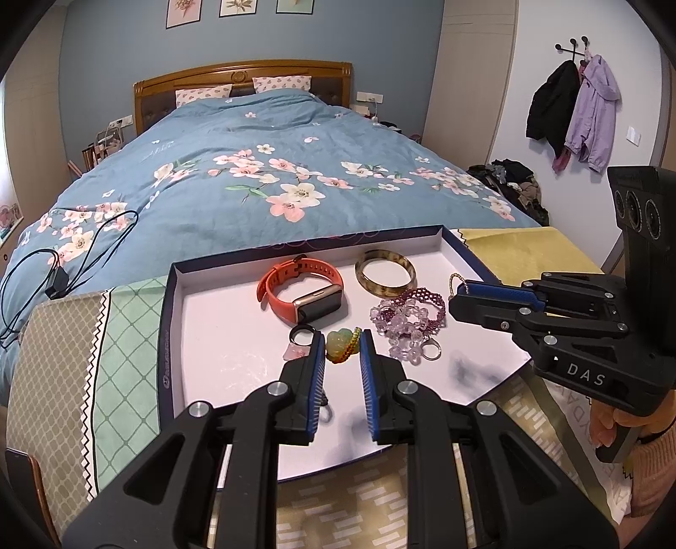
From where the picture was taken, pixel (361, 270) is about 25.7 cm away.
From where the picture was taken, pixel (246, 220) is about 41.6 cm away.
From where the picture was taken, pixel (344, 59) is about 167.9 cm away.
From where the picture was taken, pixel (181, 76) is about 128.9 cm away.
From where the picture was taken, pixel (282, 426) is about 6.7 cm away.
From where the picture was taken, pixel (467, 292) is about 15.4 cm away.
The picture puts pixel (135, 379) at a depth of 14.4 cm.
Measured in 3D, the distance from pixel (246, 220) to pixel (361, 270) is 25.6 cm.
